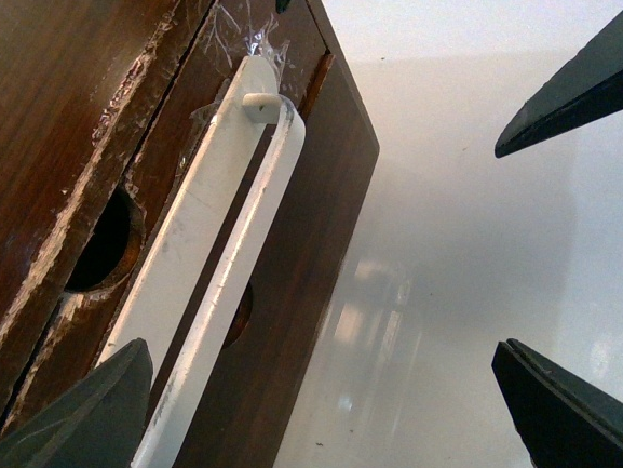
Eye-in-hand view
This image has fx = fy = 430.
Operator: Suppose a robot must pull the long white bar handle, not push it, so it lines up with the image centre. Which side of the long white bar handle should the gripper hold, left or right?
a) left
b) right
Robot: b)
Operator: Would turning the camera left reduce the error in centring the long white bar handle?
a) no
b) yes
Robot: b)
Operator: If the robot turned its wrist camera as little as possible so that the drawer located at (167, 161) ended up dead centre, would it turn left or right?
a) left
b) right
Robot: a)
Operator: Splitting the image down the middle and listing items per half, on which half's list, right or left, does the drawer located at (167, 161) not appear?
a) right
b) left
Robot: a)
